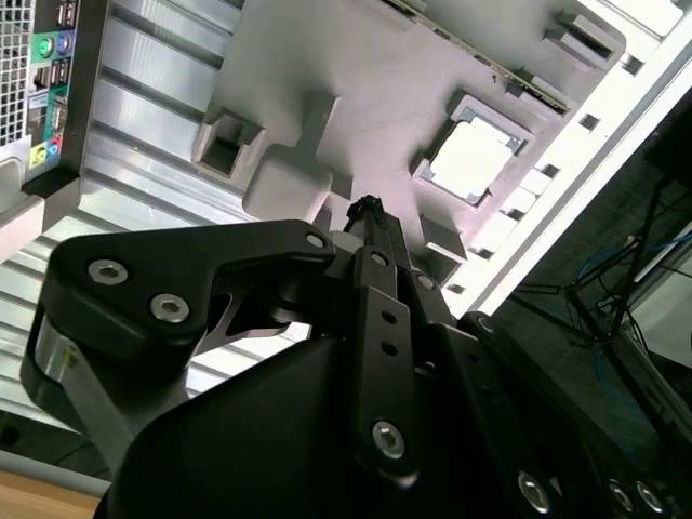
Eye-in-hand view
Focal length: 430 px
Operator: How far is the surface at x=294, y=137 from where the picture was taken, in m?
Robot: 0.297 m.
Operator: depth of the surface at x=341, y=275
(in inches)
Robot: 4.6 in.
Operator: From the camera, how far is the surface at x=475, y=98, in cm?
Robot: 26.7 cm.
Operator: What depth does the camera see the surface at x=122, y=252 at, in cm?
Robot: 8.1 cm.
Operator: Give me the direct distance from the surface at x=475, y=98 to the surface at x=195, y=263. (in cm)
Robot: 23.4 cm.
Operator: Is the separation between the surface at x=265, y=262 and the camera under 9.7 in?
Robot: Yes.
